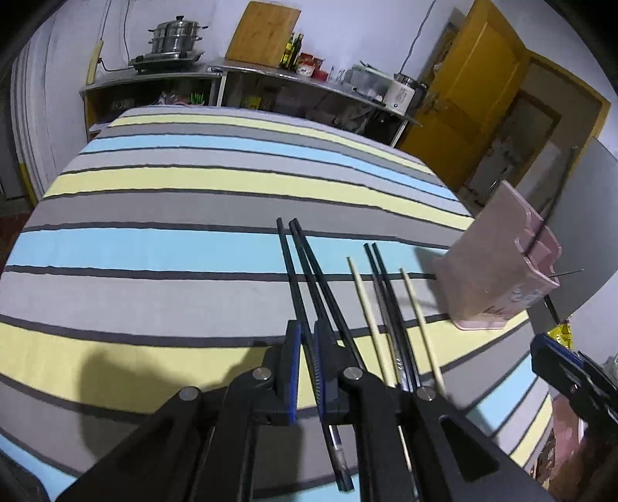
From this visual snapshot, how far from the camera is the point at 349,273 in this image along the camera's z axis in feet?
0.68

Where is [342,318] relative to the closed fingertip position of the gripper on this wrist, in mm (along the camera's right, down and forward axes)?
(28, 6, 44)

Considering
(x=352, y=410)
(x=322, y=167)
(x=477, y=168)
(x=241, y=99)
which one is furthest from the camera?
(x=477, y=168)

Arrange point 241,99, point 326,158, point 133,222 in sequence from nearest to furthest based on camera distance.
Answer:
point 133,222 < point 326,158 < point 241,99

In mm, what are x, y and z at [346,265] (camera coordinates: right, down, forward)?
(37, 1, 213)

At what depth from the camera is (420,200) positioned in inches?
14.53

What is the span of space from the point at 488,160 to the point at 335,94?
9.478 ft

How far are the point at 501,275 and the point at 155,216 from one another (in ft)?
1.05

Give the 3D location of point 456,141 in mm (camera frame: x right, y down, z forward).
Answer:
(1104, -900, 1309)

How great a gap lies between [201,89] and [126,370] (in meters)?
1.15

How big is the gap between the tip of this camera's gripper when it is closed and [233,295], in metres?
0.06

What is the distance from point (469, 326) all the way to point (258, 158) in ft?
1.07

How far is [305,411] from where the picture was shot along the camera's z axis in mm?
128

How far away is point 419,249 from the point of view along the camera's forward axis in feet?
0.88

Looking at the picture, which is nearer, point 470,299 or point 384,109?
point 470,299

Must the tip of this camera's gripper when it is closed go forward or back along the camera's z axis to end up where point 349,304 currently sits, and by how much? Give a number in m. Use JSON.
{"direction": "forward", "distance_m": 0.058}

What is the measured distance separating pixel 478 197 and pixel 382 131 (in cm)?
262.5

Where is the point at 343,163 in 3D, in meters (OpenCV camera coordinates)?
(0.061, -0.161, 0.352)

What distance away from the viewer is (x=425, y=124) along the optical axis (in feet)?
3.85

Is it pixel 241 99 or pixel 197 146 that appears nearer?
pixel 197 146

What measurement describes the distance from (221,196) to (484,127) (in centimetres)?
202.3

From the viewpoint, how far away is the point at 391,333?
180 mm

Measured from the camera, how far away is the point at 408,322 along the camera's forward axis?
0.637ft

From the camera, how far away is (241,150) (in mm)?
287

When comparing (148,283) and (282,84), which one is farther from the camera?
(282,84)

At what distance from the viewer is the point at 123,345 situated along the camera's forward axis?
0.11 meters

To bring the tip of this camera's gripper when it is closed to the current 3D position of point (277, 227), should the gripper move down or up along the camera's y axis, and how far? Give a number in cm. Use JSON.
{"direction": "up", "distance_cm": 6.9}
